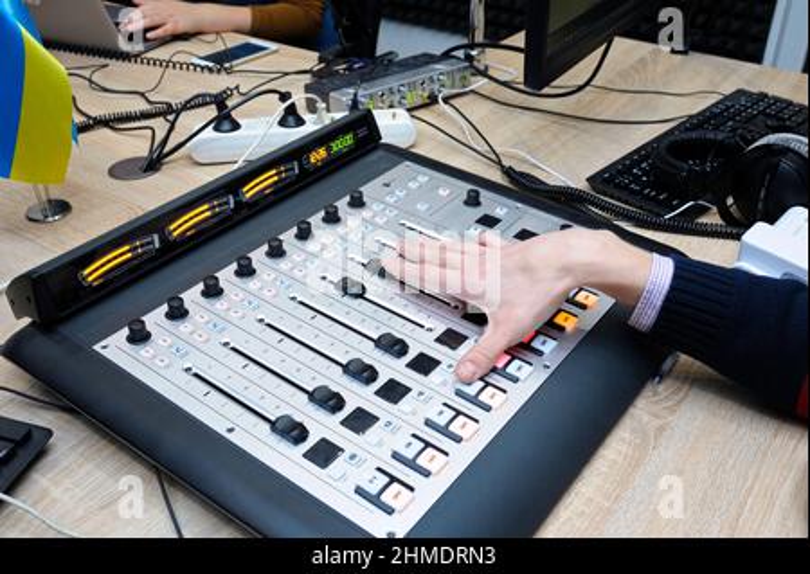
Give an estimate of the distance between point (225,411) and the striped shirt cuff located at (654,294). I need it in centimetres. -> 39.5 centimeters.
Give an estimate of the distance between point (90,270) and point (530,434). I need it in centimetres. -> 43.5 centimeters.
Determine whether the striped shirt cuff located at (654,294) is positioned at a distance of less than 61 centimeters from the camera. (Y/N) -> N.
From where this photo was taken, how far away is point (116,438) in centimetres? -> 99.3 centimeters.
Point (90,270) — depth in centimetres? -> 107.8 centimeters.
